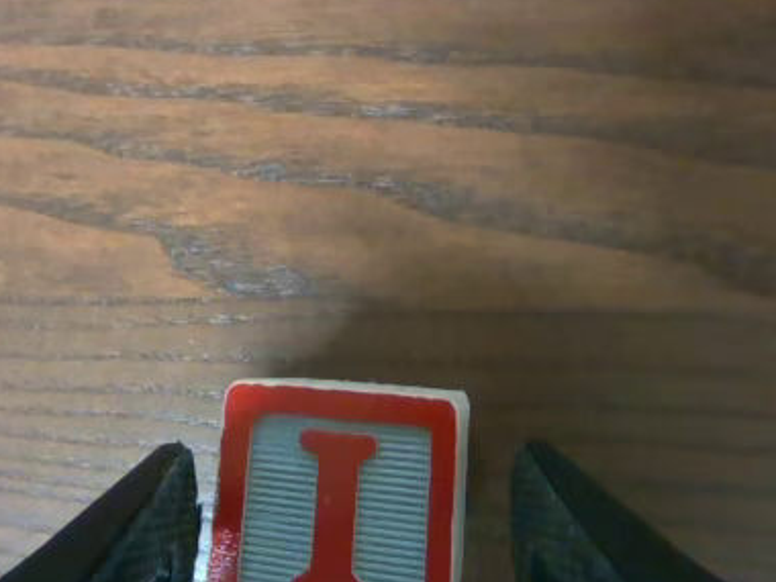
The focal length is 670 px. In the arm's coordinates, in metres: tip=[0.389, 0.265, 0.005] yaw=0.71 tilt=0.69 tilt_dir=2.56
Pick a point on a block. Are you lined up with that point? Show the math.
Block: pixel (344, 452)
Where the gripper would land if lowered straight down: (344, 495)
Gap right in the picture ≈ 0.004 m
Gap up in the picture ≈ 0.007 m
Picture right, in the arm's axes = (cos(yaw), sin(yaw)) = (cos(0.71), sin(0.71)) = (0.758, 0.652)
Picture up, in the arm's axes = (-sin(yaw), cos(yaw)) = (-0.652, 0.758)
Move = gap right × picture right + gap up × picture up = 0.004 × (0.758, 0.652) + 0.007 × (-0.652, 0.758) = (-0.002, 0.008) m
Target = tip + move = (0.389, 0.265) + (-0.002, 0.008) = (0.387, 0.273) m
Length of the move = √((-0.002)² + 0.008²) = 0.008 m
Lined up (within 0.02 m)? 0.008 < 0.02, so yes
